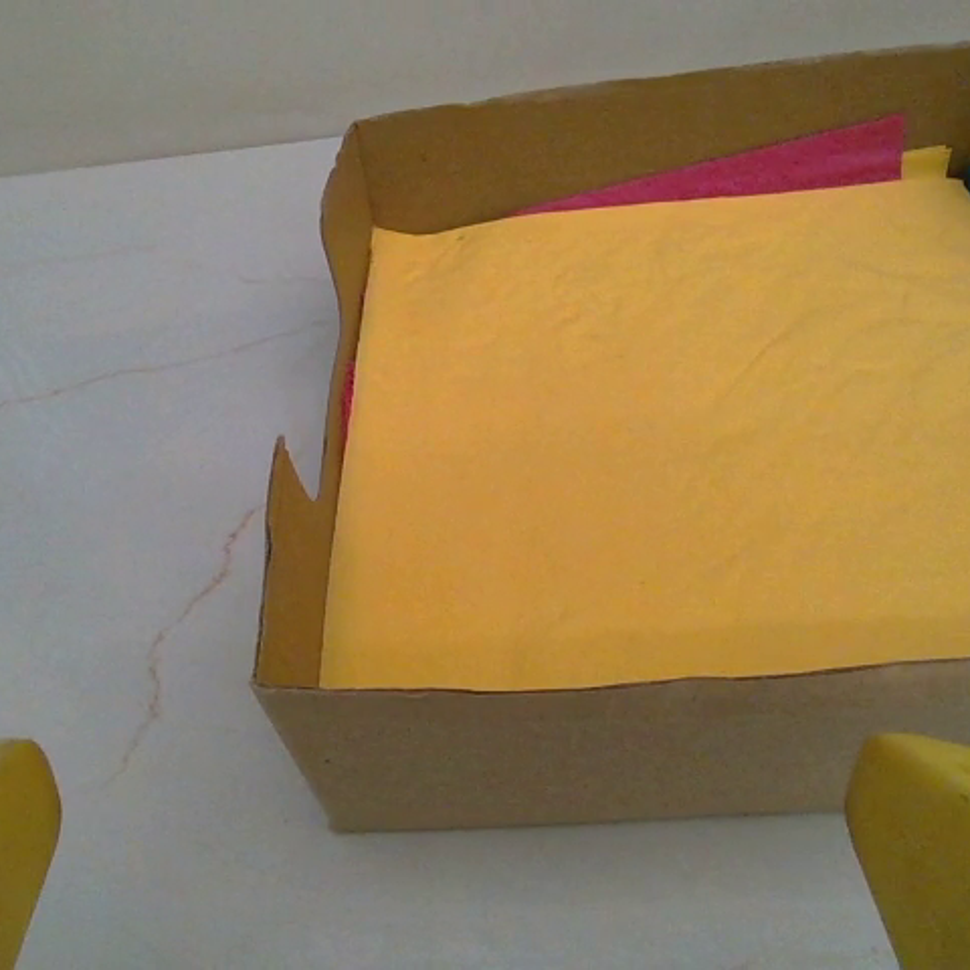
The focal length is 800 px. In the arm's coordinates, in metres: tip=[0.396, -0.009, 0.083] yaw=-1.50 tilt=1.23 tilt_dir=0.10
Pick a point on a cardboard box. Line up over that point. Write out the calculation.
Cardboard box: pixel (391, 758)
Spot straight below the gripper: (486, 946)
Gap right in the image ≈ -0.013 m
Gap up in the image ≈ 0.018 m
Image right, in the arm's axes = (cos(yaw), sin(yaw)) = (cos(-1.50), sin(-1.50)) = (0.071, -0.997)
Image up, in the arm's axes = (-sin(yaw), cos(yaw)) = (0.997, 0.071)
Move = gap right × image right + gap up × image up = -0.013 × (0.071, -0.997) + 0.018 × (0.997, 0.071) = (0.017, 0.014) m
Goal = tip + move = (0.396, -0.009) + (0.017, 0.014) = (0.413, 0.005) m
Distance to move = √(0.017² + 0.014²) = 0.022 m
Lined up already (within 0.02 m)? 0.022 ≥ 0.02, so no
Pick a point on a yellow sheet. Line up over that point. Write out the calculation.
Yellow sheet: pixel (710, 435)
Spot straight below the gripper: (486, 946)
Gap right in the image ≈ 0.063 m
Gap up in the image ≈ 0.110 m
Image right, in the arm's axes = (cos(yaw), sin(yaw)) = (cos(-1.50), sin(-1.50)) = (0.071, -0.997)
Image up, in the arm's axes = (-sin(yaw), cos(yaw)) = (0.997, 0.071)
Move = gap right × image right + gap up × image up = 0.063 × (0.071, -0.997) + 0.110 × (0.997, 0.071) = (0.114, -0.055) m
Goal = tip + move = (0.396, -0.009) + (0.114, -0.055) = (0.510, -0.064) m
Distance to move = √(0.114² + (-0.055)²) = 0.127 m
Lined up already (within 0.02 m)? 0.127 ≥ 0.02, so no
